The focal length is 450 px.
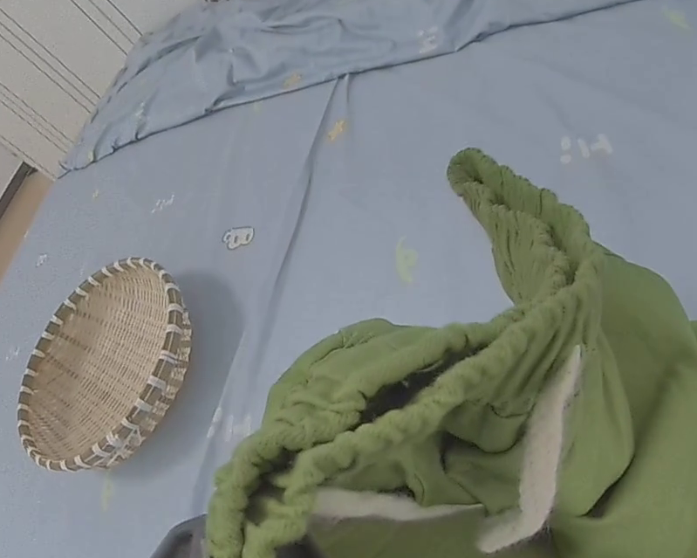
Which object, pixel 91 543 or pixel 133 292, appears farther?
pixel 133 292

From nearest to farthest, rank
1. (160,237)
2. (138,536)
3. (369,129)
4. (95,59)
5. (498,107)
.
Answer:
(138,536), (498,107), (369,129), (160,237), (95,59)

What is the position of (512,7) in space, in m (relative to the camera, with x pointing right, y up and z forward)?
(0.221, 0.334, 0.526)

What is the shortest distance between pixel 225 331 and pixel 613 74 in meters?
0.503

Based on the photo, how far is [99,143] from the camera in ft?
3.134

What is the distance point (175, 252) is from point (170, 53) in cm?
61.2

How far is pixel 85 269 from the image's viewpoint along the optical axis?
72.3 centimetres

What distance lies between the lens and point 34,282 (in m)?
0.807

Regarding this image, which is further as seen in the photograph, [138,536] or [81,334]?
[81,334]

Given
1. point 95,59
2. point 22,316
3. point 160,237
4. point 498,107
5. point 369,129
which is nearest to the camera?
point 498,107

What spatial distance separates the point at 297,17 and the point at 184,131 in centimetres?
30.6

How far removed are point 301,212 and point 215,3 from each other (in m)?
0.843

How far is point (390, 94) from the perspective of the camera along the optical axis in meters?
0.579

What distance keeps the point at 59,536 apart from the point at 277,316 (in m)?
0.390

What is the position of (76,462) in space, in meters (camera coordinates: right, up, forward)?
(-0.262, -0.186, 0.373)

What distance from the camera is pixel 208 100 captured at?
30.25 inches

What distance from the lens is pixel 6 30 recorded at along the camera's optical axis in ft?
3.890

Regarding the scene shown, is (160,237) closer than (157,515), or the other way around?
(157,515)

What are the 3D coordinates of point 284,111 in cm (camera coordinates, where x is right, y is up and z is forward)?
(-9.0, 25.8, 67.2)

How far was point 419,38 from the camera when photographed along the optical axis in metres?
0.584

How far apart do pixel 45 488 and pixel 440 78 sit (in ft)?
2.454

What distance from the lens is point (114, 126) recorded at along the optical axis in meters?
0.927

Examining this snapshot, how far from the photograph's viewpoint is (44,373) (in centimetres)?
51.9
